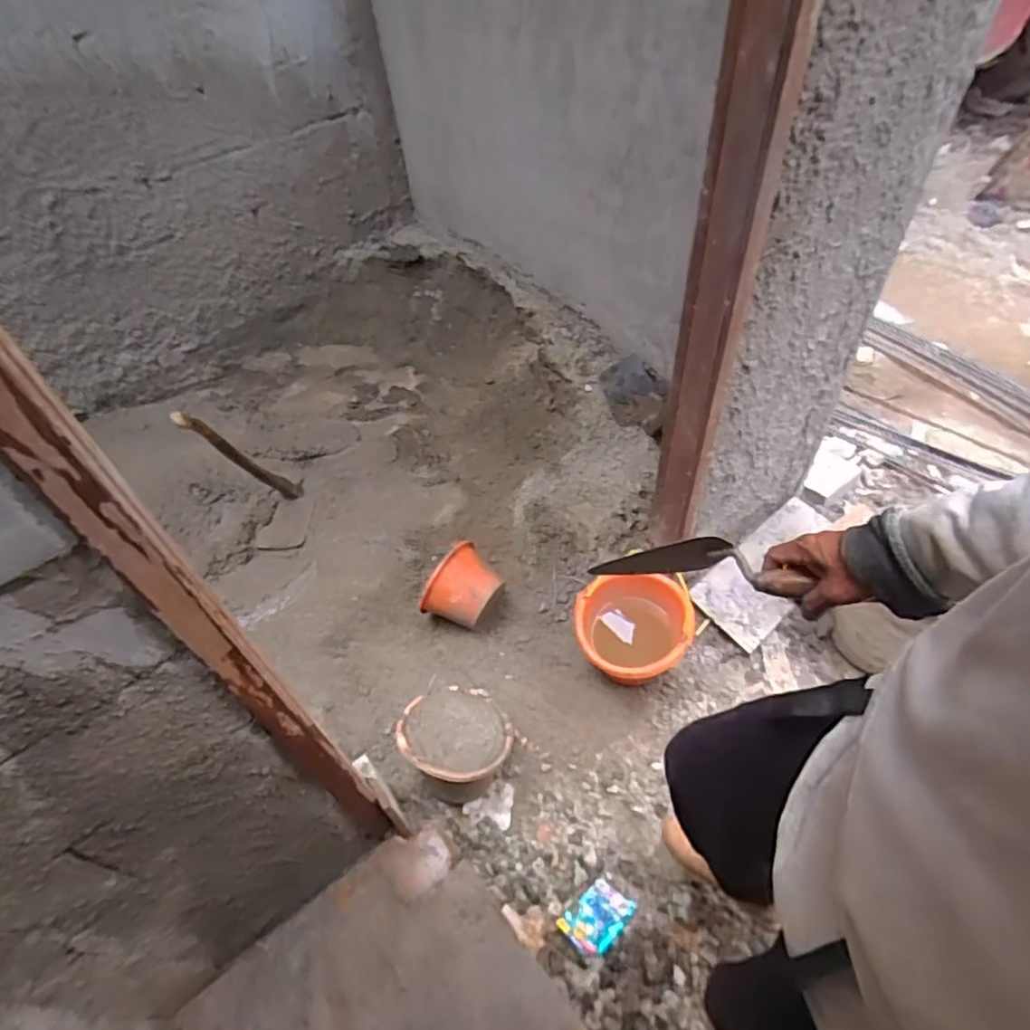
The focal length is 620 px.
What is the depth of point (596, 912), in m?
1.280
